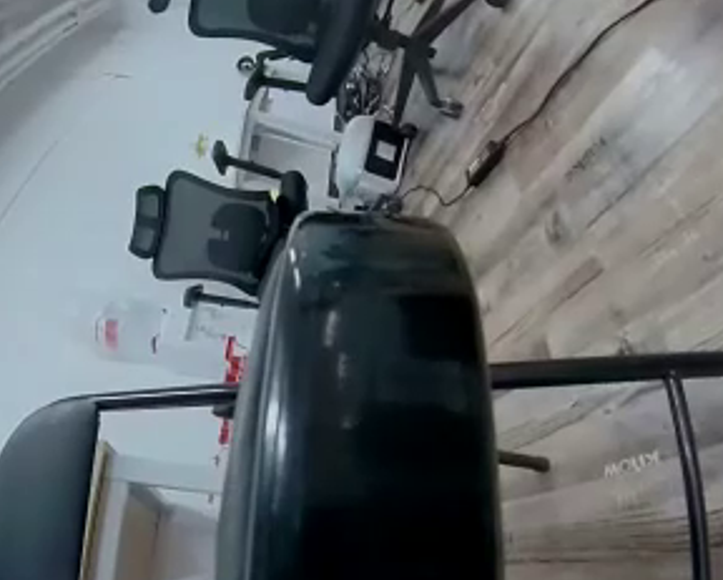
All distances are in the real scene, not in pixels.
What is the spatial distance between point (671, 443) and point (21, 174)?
350.4cm

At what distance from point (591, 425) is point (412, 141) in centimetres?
141.2

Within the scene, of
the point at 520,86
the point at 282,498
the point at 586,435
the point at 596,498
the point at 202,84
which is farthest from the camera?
the point at 202,84

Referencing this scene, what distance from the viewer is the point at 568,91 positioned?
2.497 ft

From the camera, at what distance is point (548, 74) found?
2.764 ft

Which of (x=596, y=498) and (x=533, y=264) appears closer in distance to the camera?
(x=596, y=498)

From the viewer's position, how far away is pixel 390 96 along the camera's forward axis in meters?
2.22

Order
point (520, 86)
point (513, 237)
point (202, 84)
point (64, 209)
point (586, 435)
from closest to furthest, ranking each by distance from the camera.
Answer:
point (586, 435)
point (513, 237)
point (520, 86)
point (64, 209)
point (202, 84)

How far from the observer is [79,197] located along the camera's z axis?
2224 mm

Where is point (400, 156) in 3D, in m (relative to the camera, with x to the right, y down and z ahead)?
(0.166, -0.572, 1.663)

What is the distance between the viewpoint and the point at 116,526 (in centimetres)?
53.2

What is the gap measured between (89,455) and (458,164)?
1.18 meters

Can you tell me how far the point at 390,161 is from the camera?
5.419ft

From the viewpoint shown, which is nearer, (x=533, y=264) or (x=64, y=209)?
(x=533, y=264)

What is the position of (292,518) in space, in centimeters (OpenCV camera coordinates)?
(-1.4, 4.6, 6.7)

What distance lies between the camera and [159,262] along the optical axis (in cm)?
181.5

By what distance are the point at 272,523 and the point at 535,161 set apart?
36.06 inches

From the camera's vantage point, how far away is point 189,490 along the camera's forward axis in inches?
24.92

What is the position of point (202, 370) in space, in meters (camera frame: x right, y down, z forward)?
(-0.776, 0.365, 1.718)

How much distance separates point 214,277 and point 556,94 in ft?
5.08

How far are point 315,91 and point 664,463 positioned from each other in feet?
4.56

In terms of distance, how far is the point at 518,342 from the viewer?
719mm

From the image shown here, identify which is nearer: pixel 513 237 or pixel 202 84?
pixel 513 237
